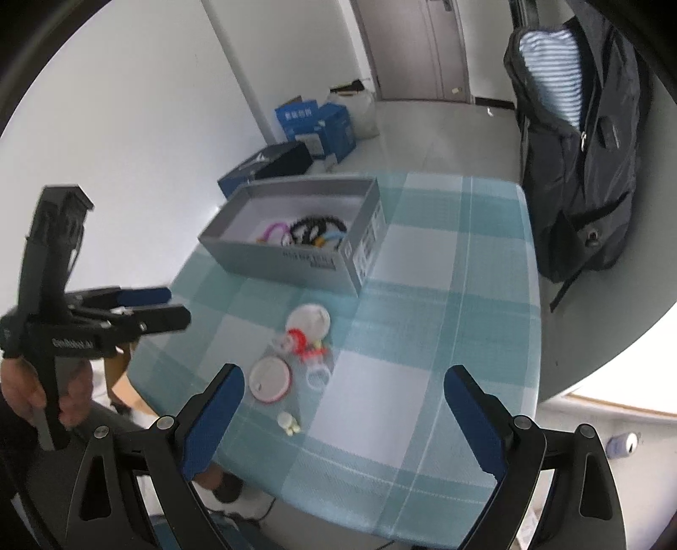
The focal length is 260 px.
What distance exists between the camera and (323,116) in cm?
106.0

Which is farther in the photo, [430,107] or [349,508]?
[430,107]

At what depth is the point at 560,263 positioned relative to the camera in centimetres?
29.0

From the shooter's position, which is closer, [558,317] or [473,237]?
[473,237]

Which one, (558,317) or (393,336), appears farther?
(558,317)

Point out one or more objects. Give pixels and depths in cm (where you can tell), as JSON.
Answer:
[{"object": "grey open box", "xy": [296, 258], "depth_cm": 21.2}, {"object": "clear ring", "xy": [318, 376]}]

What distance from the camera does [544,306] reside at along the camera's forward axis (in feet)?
1.736

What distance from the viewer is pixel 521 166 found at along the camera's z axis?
3.094ft

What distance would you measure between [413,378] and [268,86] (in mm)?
1499

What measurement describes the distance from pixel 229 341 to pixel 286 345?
3.04 inches

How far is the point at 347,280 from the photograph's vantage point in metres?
0.213

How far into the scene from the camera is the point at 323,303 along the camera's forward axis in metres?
0.240

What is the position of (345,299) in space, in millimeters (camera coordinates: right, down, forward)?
(0, 5, 236)

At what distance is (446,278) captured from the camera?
219mm

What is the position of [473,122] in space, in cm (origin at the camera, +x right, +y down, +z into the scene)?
(84.3, -112.6, 129.7)

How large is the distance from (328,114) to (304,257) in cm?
120.9

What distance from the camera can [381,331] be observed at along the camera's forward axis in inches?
8.25

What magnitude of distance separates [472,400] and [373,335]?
13.2 cm
